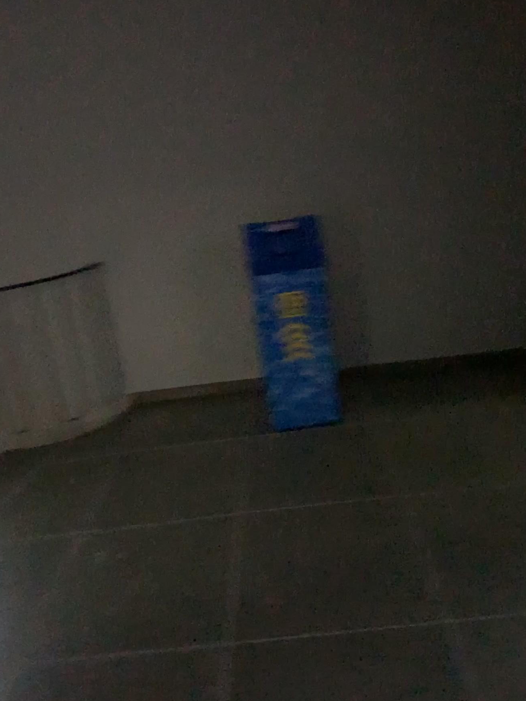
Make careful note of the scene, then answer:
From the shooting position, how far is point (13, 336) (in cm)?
397

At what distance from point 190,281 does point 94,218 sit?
2.18 ft

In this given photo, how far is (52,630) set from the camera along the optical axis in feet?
6.99

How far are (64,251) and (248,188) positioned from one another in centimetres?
115

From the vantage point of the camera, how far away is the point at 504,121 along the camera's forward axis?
354 cm

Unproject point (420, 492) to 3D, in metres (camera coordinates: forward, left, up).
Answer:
(2.62, -0.64, -0.58)

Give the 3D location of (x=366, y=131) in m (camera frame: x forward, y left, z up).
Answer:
(3.57, -0.57, 1.23)

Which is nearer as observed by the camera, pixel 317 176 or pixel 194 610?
pixel 194 610

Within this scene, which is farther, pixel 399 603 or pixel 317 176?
pixel 317 176

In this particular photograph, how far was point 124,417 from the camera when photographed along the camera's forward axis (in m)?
3.85

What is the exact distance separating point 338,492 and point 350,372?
4.52 feet

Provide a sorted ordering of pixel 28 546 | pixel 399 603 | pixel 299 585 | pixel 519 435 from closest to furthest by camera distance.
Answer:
pixel 399 603 → pixel 299 585 → pixel 28 546 → pixel 519 435

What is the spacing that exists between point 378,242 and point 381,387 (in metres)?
0.85

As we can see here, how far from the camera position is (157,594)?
2.23 meters

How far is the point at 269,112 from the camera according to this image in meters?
3.55

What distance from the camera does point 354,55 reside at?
3.45 m

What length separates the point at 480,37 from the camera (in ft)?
11.2

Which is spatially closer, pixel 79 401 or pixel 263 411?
pixel 263 411

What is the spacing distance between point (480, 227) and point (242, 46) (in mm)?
1681

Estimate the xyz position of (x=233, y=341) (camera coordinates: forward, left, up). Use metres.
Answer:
(3.96, 0.18, 0.05)

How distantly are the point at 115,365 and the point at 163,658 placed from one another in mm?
2302

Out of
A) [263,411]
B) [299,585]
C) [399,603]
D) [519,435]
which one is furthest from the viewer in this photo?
[263,411]

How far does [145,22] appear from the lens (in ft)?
11.2
